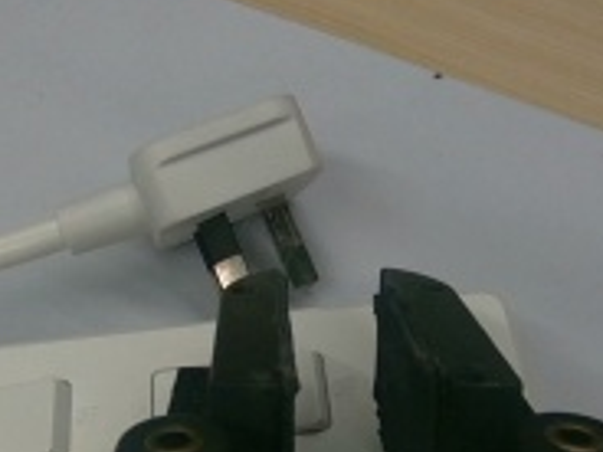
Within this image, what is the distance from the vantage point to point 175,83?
0.195 metres

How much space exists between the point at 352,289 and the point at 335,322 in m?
0.050

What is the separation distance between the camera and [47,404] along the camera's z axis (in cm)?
11.7

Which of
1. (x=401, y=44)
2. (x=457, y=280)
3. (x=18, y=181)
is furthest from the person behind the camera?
(x=401, y=44)

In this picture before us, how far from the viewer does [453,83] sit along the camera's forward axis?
190 mm

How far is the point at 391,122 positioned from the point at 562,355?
2.79 inches

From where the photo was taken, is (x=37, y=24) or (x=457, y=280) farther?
(x=37, y=24)

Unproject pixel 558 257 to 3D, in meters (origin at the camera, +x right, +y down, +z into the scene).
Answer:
(0.057, 0.007, 0.160)

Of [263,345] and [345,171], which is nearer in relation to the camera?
[263,345]

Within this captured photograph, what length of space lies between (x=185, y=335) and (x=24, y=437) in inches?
1.25

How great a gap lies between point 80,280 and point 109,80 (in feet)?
0.207

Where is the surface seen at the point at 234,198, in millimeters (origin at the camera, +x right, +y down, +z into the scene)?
(-13, -5, 135)

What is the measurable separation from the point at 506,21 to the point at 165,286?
0.470 feet

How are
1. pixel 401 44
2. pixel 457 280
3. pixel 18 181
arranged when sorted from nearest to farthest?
pixel 457 280
pixel 18 181
pixel 401 44

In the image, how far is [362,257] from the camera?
162mm

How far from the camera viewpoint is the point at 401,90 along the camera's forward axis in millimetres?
190

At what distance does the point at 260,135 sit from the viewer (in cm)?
13.8

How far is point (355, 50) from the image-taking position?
0.651 feet

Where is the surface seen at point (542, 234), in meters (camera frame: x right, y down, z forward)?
(0.054, 0.002, 0.163)

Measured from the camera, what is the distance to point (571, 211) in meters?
0.166

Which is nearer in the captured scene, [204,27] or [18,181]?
[18,181]

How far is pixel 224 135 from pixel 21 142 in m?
0.077

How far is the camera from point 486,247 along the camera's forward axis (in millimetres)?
162
